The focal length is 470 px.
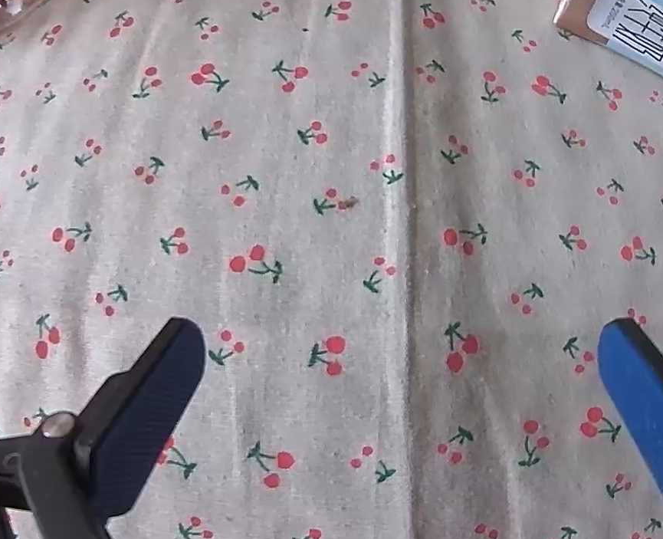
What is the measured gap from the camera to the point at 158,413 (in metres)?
0.092

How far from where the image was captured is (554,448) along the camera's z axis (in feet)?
0.500

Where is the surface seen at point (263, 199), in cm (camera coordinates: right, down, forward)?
(-2.6, -2.6, 17.4)

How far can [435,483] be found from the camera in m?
0.147

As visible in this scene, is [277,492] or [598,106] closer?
[277,492]

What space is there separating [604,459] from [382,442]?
87 millimetres

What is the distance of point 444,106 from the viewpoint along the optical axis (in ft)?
0.608

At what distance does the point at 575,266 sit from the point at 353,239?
89mm

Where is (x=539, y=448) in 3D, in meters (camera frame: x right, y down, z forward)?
(0.073, 0.068, 0.153)

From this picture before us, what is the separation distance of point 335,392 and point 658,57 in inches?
8.65

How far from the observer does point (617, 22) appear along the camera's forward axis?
0.176m

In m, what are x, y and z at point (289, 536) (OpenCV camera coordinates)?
(-0.017, 0.092, 0.143)

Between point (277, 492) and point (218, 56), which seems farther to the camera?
point (218, 56)

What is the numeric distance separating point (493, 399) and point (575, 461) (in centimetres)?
4.3

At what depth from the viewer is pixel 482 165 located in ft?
0.595

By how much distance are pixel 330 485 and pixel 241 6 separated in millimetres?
208

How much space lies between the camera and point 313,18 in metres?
0.196

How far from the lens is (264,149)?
0.180m

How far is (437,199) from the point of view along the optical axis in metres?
0.174

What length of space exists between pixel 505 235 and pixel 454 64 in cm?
8.3

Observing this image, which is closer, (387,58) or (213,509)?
(213,509)
